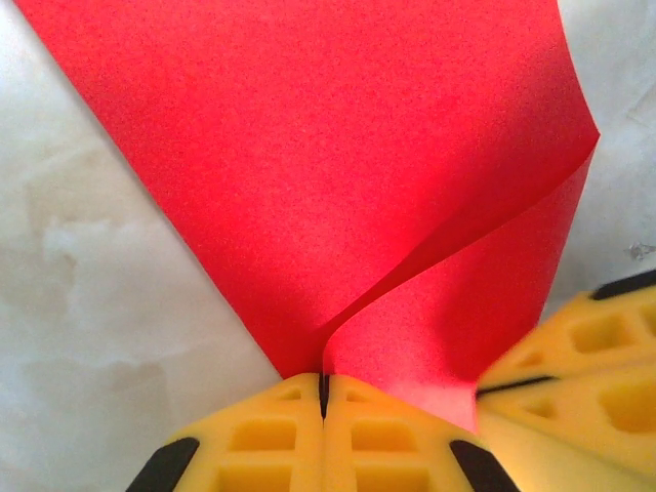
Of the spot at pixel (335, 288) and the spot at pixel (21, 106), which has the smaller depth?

The spot at pixel (21, 106).

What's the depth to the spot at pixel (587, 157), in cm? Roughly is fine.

~11 centimeters.

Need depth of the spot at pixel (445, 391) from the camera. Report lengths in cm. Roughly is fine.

~11 centimeters.

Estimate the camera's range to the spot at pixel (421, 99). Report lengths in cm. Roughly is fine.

~9 centimeters.

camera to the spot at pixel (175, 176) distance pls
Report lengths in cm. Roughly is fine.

~7 centimeters.

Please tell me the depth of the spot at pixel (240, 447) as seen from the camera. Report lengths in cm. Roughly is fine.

~7 centimeters.

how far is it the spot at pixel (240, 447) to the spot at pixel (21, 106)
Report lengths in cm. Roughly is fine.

~7 centimeters.

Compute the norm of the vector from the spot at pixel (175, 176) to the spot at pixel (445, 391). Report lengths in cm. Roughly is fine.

~8 centimeters.

